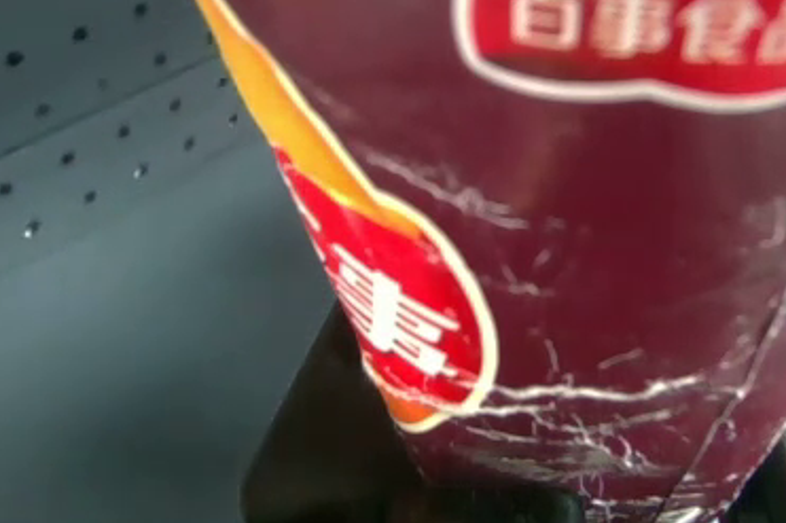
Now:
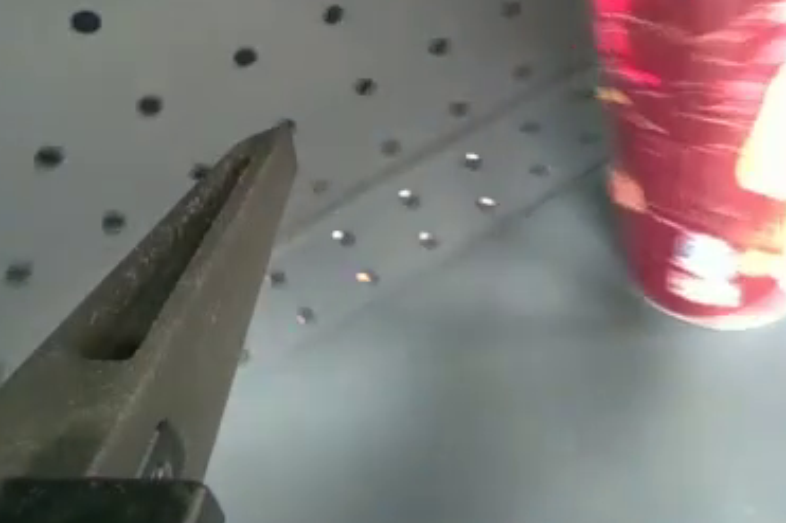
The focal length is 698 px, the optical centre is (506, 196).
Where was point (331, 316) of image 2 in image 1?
[55, 228]
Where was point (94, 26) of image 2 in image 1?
out of view
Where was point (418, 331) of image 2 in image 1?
[134, 235]
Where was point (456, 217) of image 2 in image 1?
[165, 149]
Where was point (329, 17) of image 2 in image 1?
out of view
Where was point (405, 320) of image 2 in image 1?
[122, 229]
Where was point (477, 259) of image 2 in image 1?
[185, 183]
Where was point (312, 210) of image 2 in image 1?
[36, 130]
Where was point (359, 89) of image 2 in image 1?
[75, 34]
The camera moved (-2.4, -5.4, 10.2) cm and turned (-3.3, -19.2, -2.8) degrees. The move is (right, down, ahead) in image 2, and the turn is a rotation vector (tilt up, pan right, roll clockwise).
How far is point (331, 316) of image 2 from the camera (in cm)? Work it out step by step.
Same point in image 1: (55, 228)
Lens distortion: small
Without the rotation = (55, 228) rotated by (3.3, 19.2, 2.8) degrees = (336, 172)
Parallax in y = 172 - 316 = -144 px
Pixels from centre = 172 - 196 = -24 px
Depth = (focal length * move down - pixels from centre * move ahead) / parallax = (698 * (-5.4) - (-24) * 10.2) / (-144) = (-3769.2 - (-244.8)) / (-144) = -3524.4 / (-144) = 24.5 cm
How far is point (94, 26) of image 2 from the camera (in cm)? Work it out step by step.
Same point in image 1: out of view, so can't triangulate
Depth by eye ≈ 15.1 cm
